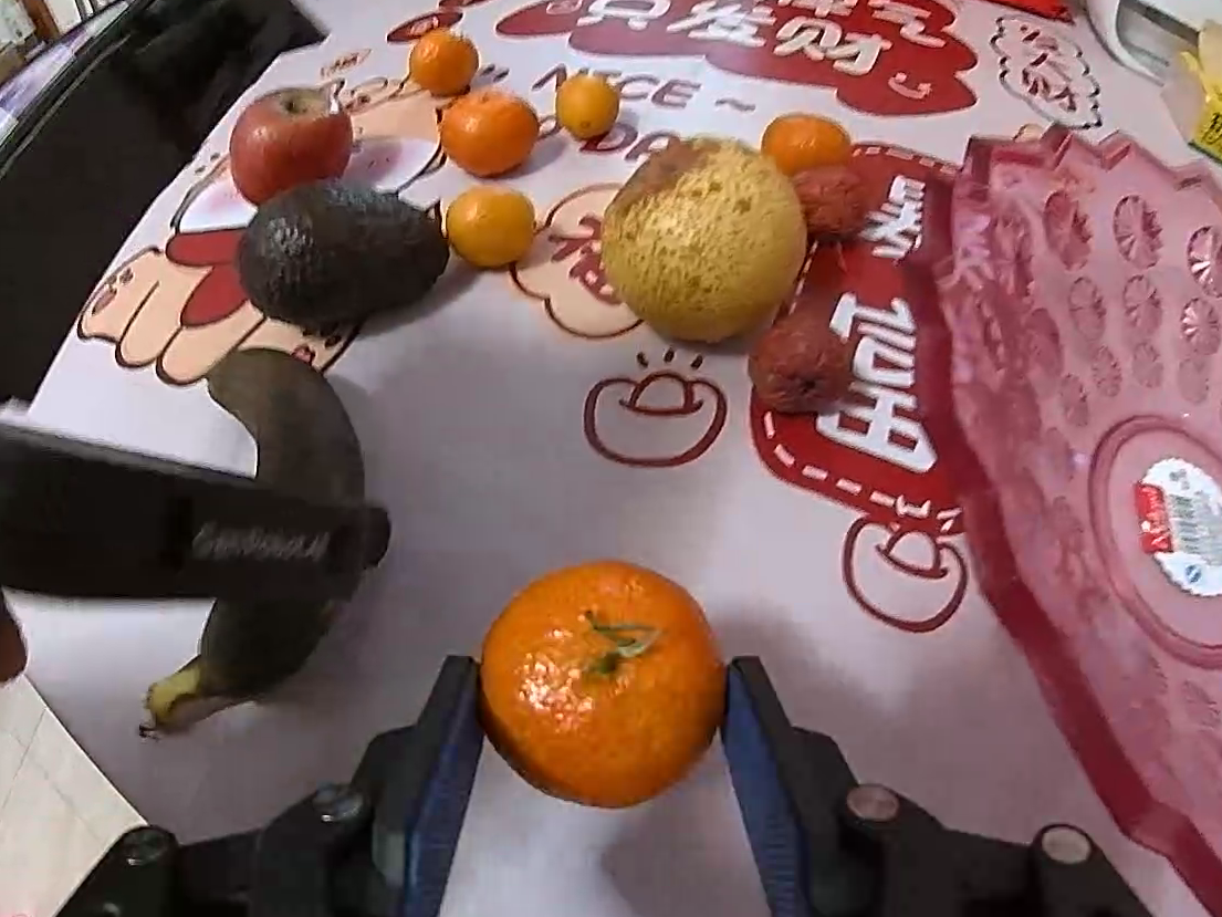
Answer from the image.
Poking the mandarin at (x=601, y=699) so it drifts away from the avocado: right or left side, as the camera sees it? Format: JSON
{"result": "left"}
Suppose the arm on whichever side of the frame is closer handles the banana. Is that the left-side arm? Format: JSON
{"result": "yes"}
A gripper sweeps horizontally across the image from the left edge to the right edge. Which does it pass first, the yellow melon or the avocado? Format: JSON
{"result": "the avocado"}
If the arm drove the camera straight at either of the avocado or the mandarin at (x=601, y=699) at the same speed, which would leave less time to stop before impact? Format: JSON
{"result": "the mandarin"}
Coming at the mandarin at (x=601, y=699) from the same side as the banana: is that the left or right in the camera image? Format: JSON
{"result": "left"}
Would the red apple be on the right or left hand side of a person looking over the camera's shoulder? Format: JSON
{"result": "left"}
